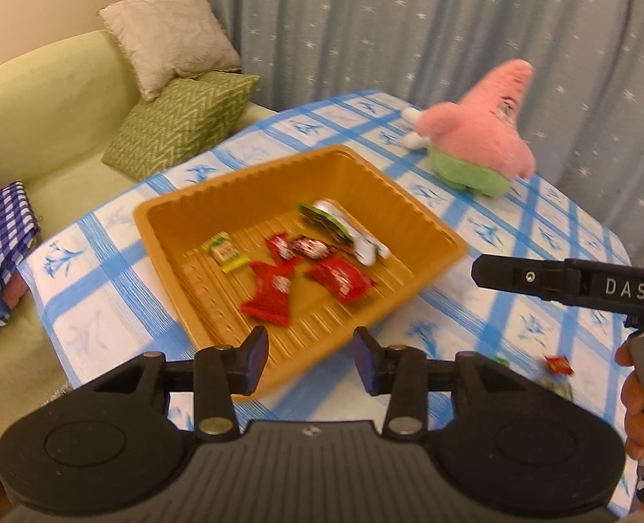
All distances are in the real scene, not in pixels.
A straight line from pixel <286, 495> to pixel <92, 46> would be 127.8 cm long.
The distance from the camera to pixel <286, 495> is 4.3 cm.
The nearer to the camera, of pixel <92, 46> and pixel <309, 163>, is pixel <309, 163>.
Looking through the camera, pixel <324, 2> is about 72.8 cm away.
From the lens, pixel <230, 453> is about 5.1 cm away.
The camera is separated from pixel <432, 271> by 28.6 cm.
Measured from the camera, pixel <256, 69> is 104.4 cm away.
